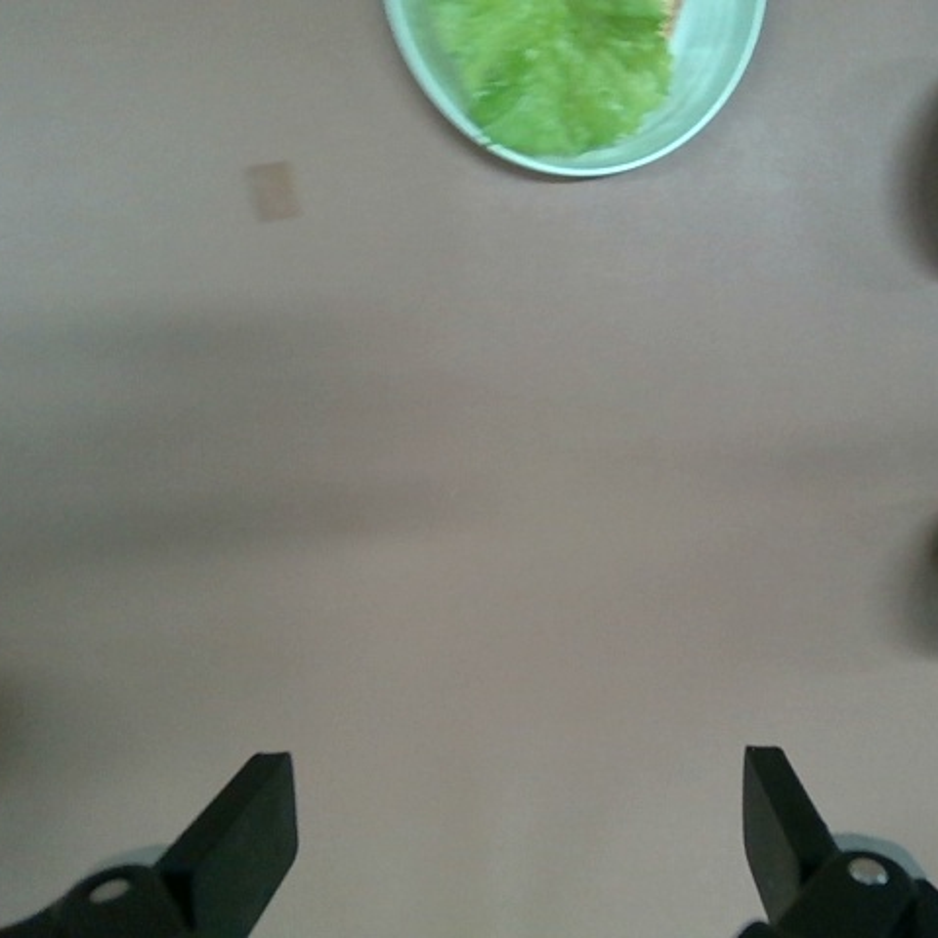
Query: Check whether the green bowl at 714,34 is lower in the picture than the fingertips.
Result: No.
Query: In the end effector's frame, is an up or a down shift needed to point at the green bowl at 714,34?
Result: Up.
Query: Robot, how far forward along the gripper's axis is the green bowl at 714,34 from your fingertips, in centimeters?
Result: 28.2cm.
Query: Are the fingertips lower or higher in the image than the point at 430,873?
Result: Higher.
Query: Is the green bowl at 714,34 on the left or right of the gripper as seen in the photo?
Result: Right.
